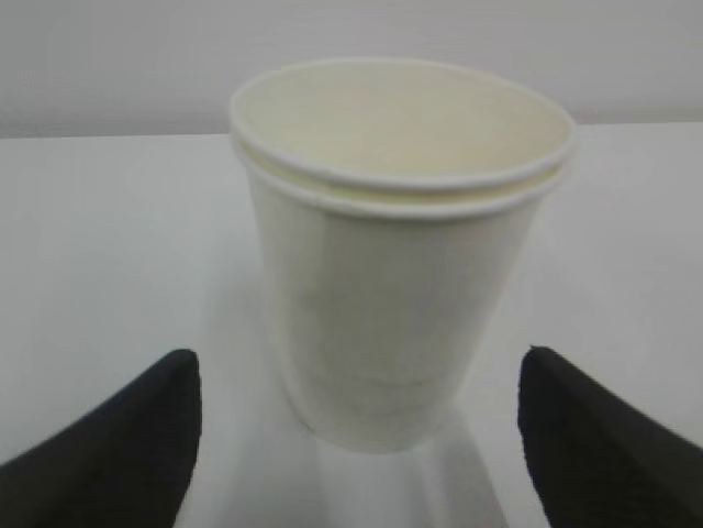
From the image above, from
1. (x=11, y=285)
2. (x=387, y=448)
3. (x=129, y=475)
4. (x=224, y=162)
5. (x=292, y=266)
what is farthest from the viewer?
(x=224, y=162)

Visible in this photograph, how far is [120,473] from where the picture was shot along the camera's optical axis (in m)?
0.077

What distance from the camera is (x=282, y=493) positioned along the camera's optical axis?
139 millimetres

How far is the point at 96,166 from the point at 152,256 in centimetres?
9.0

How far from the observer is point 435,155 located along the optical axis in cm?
15.4

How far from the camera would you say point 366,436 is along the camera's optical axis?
149mm

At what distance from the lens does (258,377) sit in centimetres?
17.1

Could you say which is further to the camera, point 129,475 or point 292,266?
point 292,266

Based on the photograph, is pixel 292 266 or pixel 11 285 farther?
pixel 11 285

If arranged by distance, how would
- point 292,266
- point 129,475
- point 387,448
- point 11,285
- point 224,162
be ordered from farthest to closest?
point 224,162
point 11,285
point 387,448
point 292,266
point 129,475

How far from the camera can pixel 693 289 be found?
223 millimetres

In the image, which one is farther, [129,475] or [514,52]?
[514,52]

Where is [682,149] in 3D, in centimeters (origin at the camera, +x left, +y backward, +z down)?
(-20.9, -34.5, -6.1)

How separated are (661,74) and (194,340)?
36.1cm

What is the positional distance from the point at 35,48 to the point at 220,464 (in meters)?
0.270

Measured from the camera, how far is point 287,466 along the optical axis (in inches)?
5.74

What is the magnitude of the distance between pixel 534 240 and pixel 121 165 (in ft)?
0.687

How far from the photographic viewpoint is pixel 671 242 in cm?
25.2

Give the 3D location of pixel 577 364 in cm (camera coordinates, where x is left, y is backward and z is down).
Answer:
(-7.6, -18.4, 4.0)

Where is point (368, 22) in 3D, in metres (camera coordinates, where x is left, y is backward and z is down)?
(-0.010, -0.322, -0.133)

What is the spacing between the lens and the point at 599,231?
25.6 centimetres

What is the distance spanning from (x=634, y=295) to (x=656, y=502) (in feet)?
0.550

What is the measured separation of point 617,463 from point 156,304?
16.1cm
